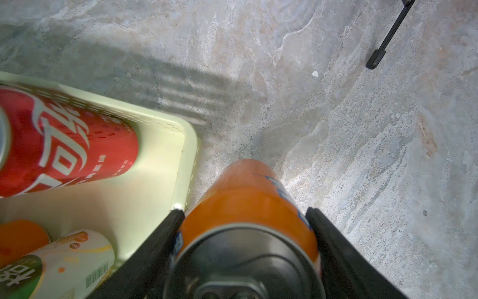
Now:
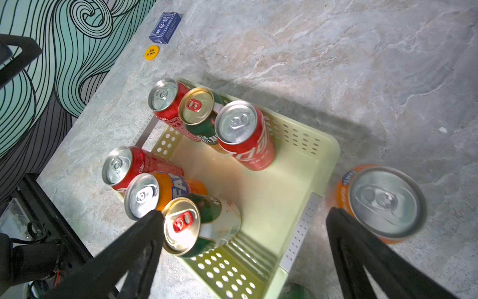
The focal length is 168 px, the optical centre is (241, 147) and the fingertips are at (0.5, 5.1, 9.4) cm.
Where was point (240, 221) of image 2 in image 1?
[114, 250]
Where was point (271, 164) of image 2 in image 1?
[137, 157]
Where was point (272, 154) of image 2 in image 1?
[133, 144]
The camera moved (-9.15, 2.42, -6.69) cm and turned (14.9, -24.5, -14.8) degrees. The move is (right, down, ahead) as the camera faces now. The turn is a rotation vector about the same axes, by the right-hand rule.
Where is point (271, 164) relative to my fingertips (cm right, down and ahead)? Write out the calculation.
In image 1: (137, 157)
Lens distortion: small
Without the rotation = (137, 157) rotated by (-14.9, 24.5, 14.8) degrees = (213, 182)
Disparity in x = 213 - 271 = -58 px
Pixels from centre = 213 - 241 = -28 px
Depth = (focal length * move right - pixels from centre * move ahead) / disparity = (168 * (-9.15) - (-28) * (-6.69)) / (-58) = (-1537.2 - 187.32) / (-58) = -1724.52 / (-58) = 29.7 cm
Right of the camera ~ 5.2 cm
Down from the camera ~ 2.7 cm
Offset = (right, down, depth) - fingertips = (5.2, 2.7, 29.7) - (0.5, 5.1, 9.4) = (4.7, -2.4, 20.3) cm
Would closing now pinch that exact spot? no
